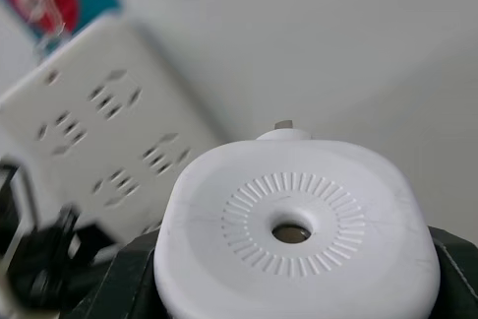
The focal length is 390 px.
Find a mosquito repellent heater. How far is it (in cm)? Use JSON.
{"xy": [297, 265], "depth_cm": 7.1}
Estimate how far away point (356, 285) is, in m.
0.066
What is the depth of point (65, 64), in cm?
20.3
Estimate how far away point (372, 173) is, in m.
0.085
